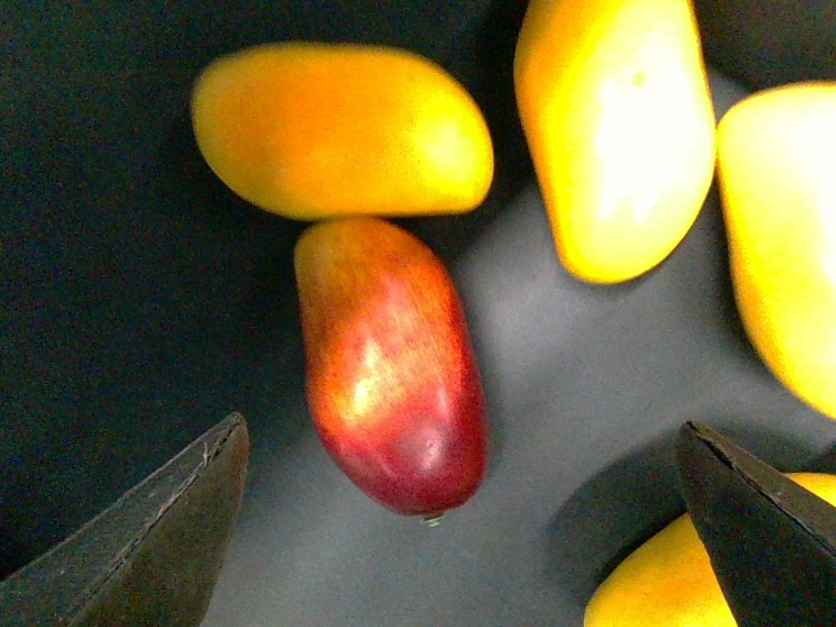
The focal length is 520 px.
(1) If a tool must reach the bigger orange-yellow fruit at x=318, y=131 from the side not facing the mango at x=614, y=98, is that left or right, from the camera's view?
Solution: Left
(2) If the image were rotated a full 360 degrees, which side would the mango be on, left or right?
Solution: Right
